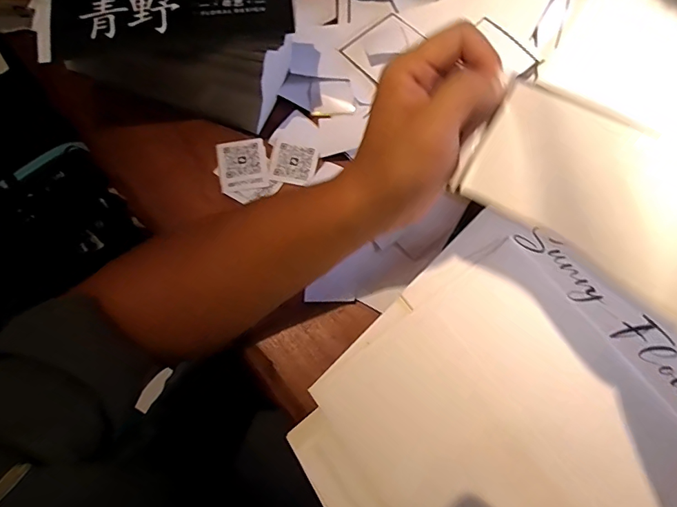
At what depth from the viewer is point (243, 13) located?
391mm

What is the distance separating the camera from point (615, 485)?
1.028 ft

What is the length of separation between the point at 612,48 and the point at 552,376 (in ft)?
1.105

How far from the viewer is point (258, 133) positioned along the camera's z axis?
45.5 cm

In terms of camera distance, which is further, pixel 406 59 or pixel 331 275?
pixel 331 275

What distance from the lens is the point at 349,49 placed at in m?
0.489

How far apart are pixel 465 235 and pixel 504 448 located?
0.528ft

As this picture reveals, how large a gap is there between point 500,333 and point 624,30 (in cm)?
34.0

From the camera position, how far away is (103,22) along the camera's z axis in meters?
0.390

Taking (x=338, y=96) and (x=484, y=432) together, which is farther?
(x=338, y=96)

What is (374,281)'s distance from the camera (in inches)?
16.04

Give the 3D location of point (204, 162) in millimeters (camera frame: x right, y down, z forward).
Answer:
(-130, -89, 448)

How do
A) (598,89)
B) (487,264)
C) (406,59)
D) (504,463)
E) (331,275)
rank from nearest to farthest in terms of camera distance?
(406,59) < (504,463) < (487,264) < (331,275) < (598,89)

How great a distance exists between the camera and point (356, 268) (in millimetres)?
411

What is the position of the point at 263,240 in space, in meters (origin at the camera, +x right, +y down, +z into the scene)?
(-0.055, -0.009, 0.338)

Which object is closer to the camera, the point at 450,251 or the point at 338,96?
the point at 450,251

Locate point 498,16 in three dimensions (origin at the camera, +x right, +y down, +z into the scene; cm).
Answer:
(16.3, -24.0, 46.8)

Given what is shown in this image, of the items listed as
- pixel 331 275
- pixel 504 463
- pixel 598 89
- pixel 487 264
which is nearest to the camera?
pixel 504 463

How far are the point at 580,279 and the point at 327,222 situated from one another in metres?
0.206

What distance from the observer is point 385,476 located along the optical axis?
336mm

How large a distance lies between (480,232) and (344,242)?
0.121 m

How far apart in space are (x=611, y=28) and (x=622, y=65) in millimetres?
39

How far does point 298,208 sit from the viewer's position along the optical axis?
0.316 meters
